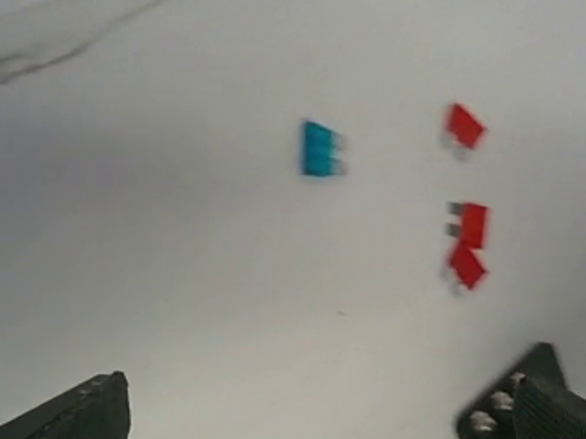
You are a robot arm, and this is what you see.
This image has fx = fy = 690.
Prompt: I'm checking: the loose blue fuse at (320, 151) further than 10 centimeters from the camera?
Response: yes

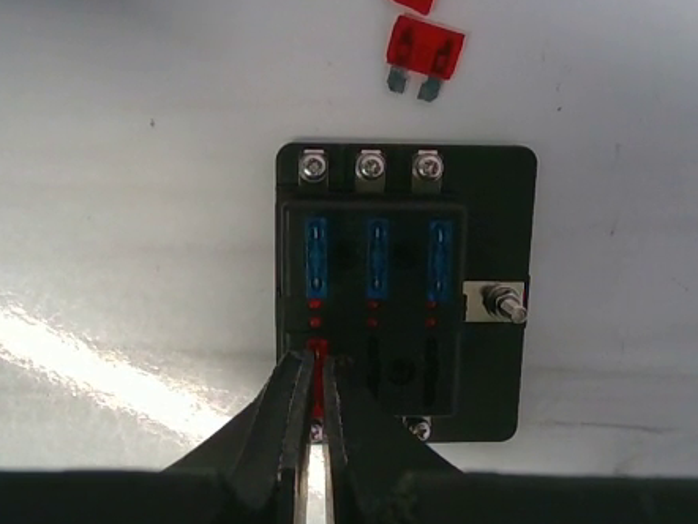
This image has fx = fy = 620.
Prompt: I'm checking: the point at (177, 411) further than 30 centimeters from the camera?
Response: no

